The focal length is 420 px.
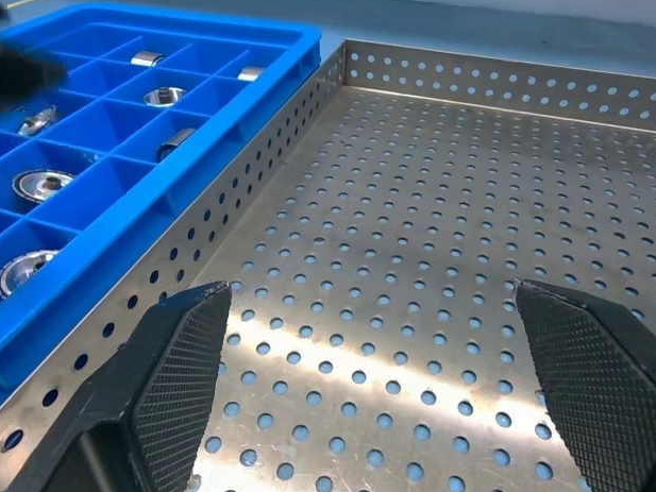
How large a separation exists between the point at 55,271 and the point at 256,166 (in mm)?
147

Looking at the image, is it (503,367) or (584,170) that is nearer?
(503,367)

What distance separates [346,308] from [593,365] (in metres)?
0.153

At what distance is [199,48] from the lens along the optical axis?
0.361 meters

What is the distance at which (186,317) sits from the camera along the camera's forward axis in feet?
0.249

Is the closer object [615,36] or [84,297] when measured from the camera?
[84,297]

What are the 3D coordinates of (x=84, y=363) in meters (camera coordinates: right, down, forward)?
(-0.098, 0.047, 0.167)

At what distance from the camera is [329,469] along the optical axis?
0.165 m

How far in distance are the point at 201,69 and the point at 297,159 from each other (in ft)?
0.454

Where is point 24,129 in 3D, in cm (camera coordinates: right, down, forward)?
(-20.1, -7.8, 27.6)

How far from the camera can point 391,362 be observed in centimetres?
19.9

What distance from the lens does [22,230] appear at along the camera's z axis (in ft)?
0.641

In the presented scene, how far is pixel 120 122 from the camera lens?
291mm

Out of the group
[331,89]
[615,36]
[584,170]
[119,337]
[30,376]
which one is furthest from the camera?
[615,36]

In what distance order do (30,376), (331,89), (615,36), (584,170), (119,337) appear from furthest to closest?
(615,36), (331,89), (584,170), (119,337), (30,376)

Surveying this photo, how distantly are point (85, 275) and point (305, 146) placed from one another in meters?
0.209

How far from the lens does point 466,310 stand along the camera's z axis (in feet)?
0.725

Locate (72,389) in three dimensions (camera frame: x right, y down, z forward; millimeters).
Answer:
(-99, 56, 162)

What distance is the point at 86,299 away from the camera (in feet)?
0.528

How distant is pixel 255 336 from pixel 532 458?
0.431 feet

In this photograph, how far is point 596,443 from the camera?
0.072 metres

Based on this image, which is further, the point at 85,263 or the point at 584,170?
the point at 584,170

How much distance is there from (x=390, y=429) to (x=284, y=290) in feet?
0.296
